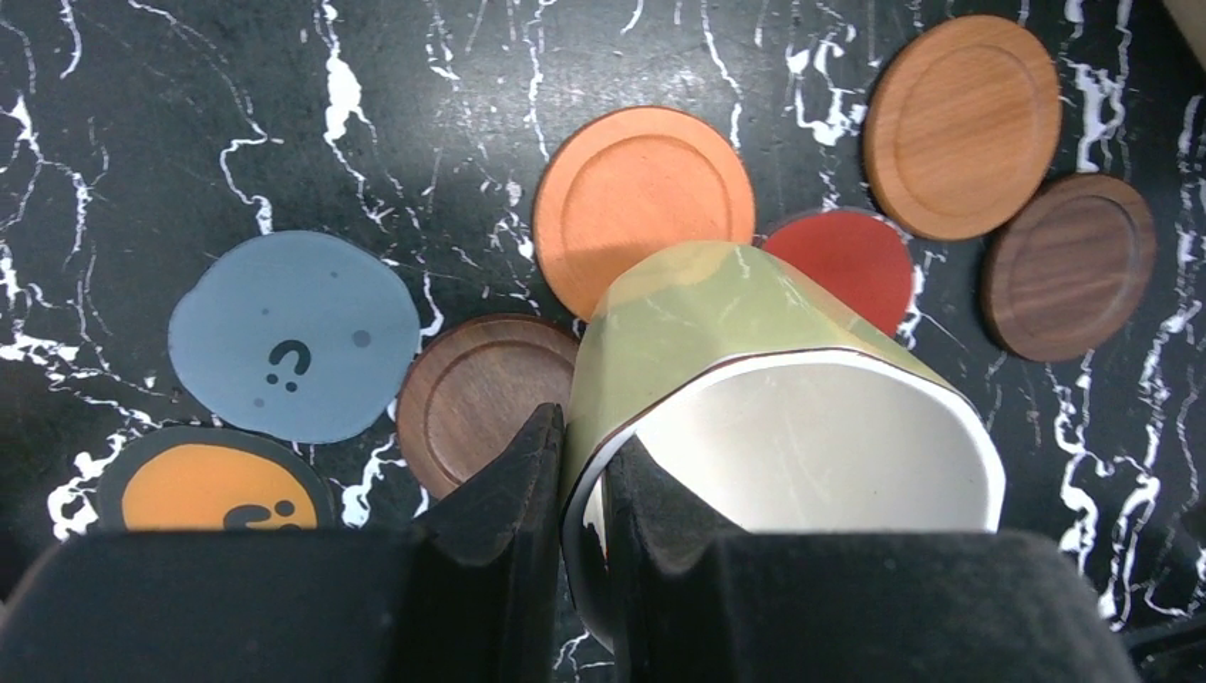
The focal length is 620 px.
* **the dark wooden coaster at pixel (1070, 262) distance from viewpoint (cm):** 28.5
* **the dark wooden coaster at pixel (1070, 262) width across (cm):** 9.0
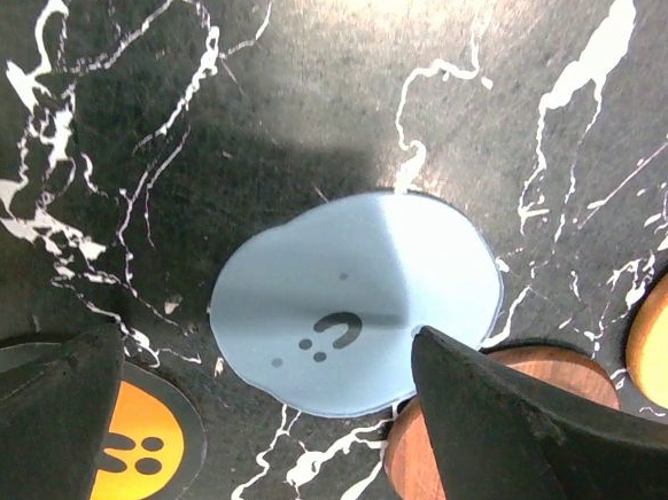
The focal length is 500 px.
* **the pale blue coaster at pixel (374, 268) distance from viewpoint (cm):** 14.6
* **the pale blue coaster at pixel (374, 268) width across (cm):** 8.6
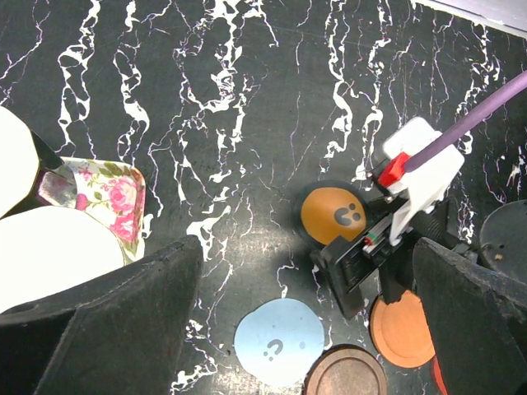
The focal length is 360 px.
* **the marked orange coaster at pixel (399, 331) distance from viewpoint (cm):** 38.4
* **the grey-blue coaster at pixel (278, 337) width across (cm):** 8.2
